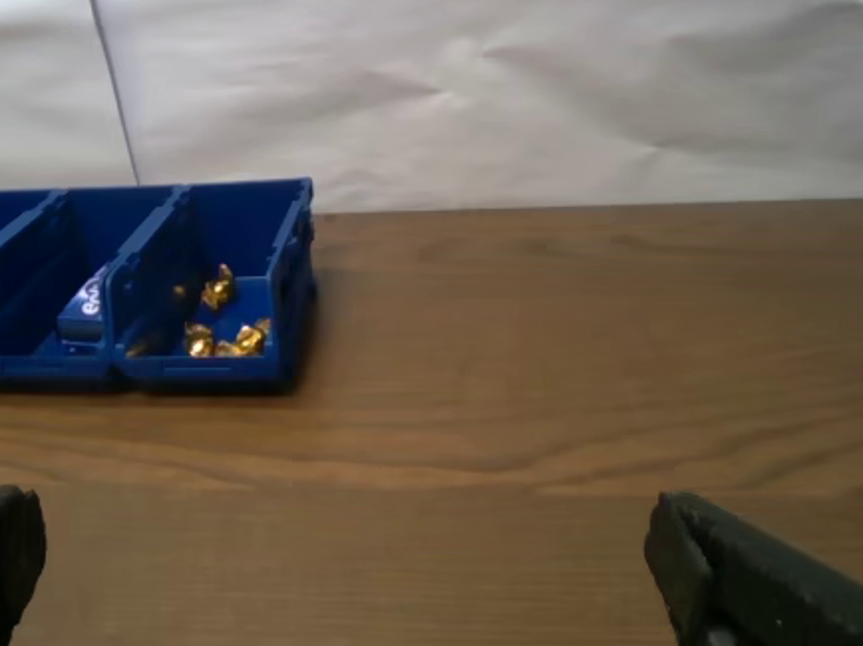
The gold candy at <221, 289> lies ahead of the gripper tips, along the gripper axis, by 14.0 inches.
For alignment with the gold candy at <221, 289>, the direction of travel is left.
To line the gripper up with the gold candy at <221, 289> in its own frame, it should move 4.1 inches left and 6.0 inches down.
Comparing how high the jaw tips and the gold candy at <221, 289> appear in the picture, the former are lower.
